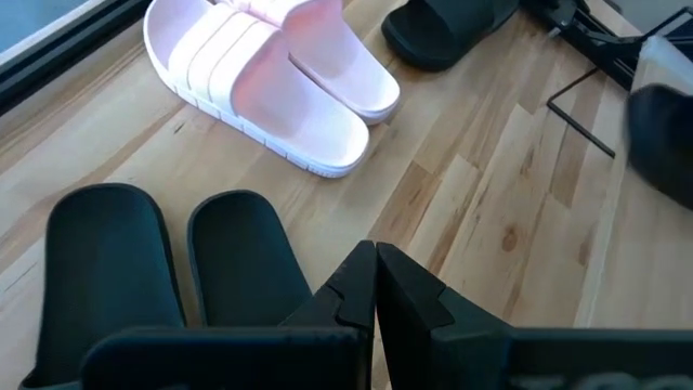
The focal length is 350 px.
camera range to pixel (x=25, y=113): 292 millimetres
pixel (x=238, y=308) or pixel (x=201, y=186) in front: Pixel (x=238, y=308)
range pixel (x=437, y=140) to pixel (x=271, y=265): 257 millimetres
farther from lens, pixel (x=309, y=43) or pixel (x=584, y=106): Pixel (x=584, y=106)
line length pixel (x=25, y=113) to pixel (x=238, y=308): 245 millimetres
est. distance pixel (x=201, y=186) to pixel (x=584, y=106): 577 millimetres
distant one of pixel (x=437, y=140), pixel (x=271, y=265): Pixel (x=437, y=140)
